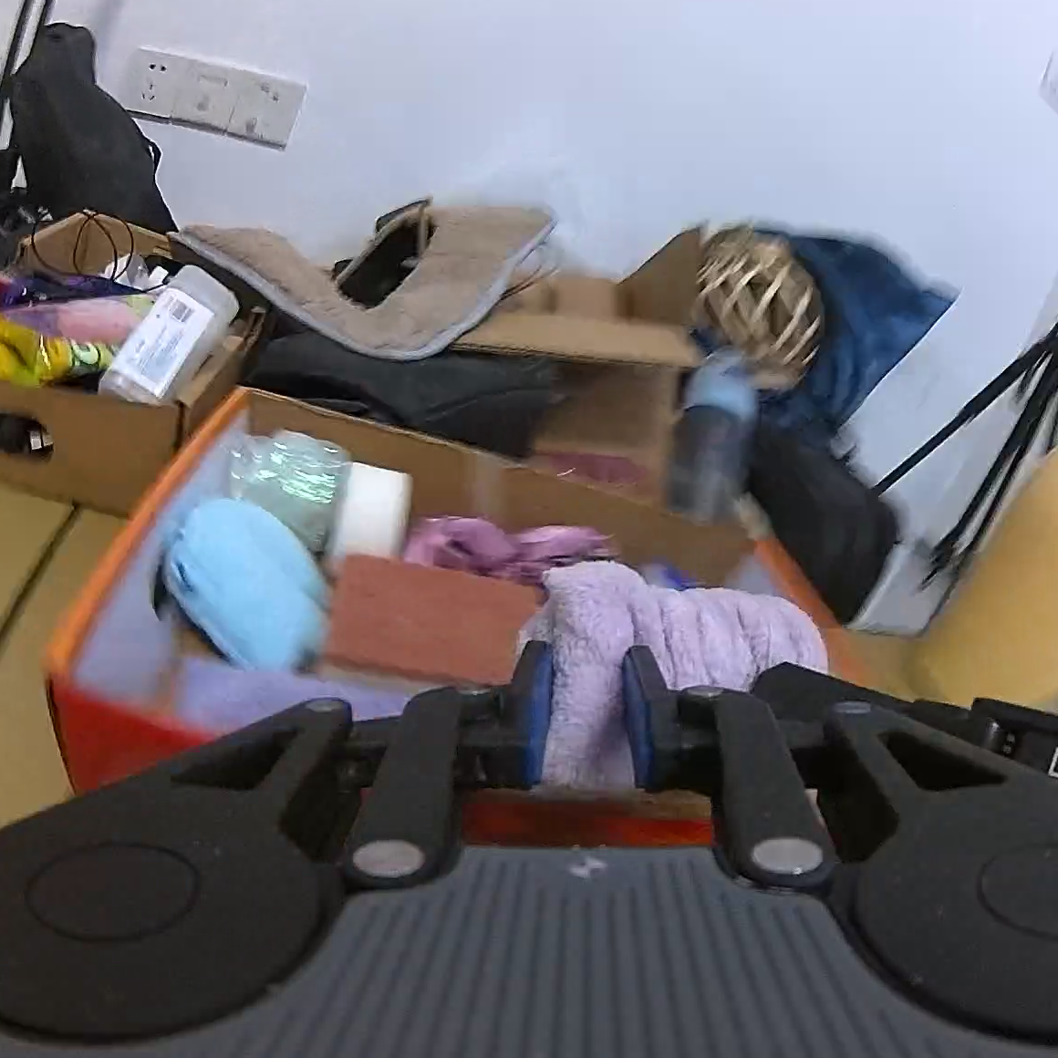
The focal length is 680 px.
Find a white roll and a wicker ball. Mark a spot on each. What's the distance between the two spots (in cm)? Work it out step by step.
White roll: at (376, 510), depth ≈ 31.0 cm
Wicker ball: at (762, 305), depth ≈ 81.9 cm
Offset across the image ≈ 40.2 cm
Depth offset = 81.9 - 31.0 = 50.9 cm
Total distance = √(offset across the image² + depth offset²) = √(40.2² + 50.9²) = 64.9 cm
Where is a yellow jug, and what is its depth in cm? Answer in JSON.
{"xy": [1049, 560], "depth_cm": 40.7}
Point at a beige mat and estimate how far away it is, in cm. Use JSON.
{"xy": [388, 326], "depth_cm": 44.6}
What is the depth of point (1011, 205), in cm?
100.9
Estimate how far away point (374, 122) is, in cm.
73.1
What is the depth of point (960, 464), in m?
1.25
